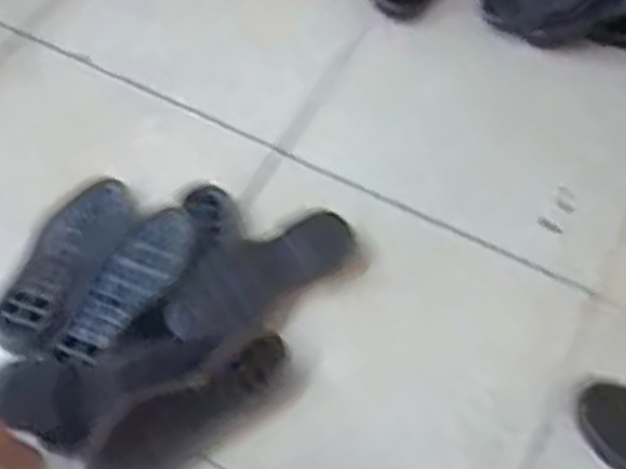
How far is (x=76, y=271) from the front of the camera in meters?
0.917

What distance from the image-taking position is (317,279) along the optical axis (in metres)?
0.972

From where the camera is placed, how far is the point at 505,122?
117.0 centimetres

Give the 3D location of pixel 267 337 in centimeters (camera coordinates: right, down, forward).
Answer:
(-4.9, 10.8, 89.9)

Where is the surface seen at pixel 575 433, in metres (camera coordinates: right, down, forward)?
(0.262, 0.207, 0.944)

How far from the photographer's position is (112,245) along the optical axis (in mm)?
935

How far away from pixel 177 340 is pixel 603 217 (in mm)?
557

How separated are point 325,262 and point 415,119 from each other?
0.849 feet

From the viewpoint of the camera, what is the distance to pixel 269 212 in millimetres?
1019

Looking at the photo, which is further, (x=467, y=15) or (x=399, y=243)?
(x=467, y=15)

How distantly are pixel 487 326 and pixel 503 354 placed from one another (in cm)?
3.5

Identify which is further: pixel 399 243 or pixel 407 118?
pixel 407 118

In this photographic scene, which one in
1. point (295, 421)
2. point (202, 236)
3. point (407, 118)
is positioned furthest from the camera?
point (407, 118)

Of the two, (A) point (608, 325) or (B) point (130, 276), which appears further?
(A) point (608, 325)

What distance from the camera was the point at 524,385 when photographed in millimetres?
951

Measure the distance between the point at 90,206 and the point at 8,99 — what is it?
0.576ft

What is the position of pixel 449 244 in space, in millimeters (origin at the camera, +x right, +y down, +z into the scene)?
(149, 14, 1037)

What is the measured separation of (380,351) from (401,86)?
391 millimetres

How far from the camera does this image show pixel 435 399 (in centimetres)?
92.0

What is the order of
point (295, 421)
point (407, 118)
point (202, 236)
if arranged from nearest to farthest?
point (295, 421) < point (202, 236) < point (407, 118)

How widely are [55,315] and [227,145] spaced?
33.8 centimetres

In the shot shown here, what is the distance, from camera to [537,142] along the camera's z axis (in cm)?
117.2

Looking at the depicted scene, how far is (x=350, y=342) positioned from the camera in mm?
932
